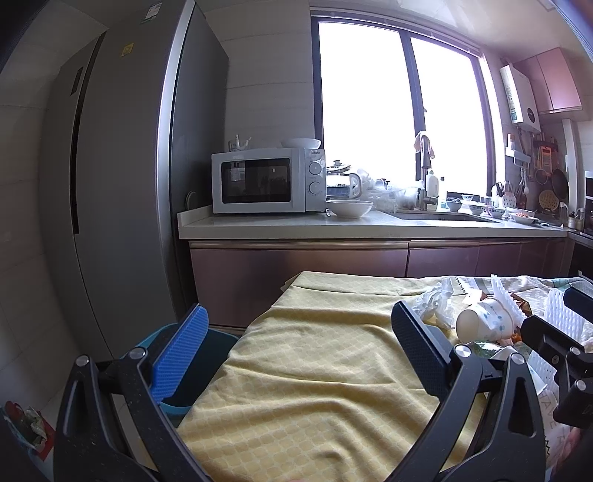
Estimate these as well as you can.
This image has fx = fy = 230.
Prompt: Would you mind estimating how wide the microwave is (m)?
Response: 0.246 m

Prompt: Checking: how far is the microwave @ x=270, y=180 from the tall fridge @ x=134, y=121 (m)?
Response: 0.550 m

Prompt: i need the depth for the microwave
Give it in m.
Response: 0.840 m

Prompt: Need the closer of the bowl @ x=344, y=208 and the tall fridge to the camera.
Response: The tall fridge

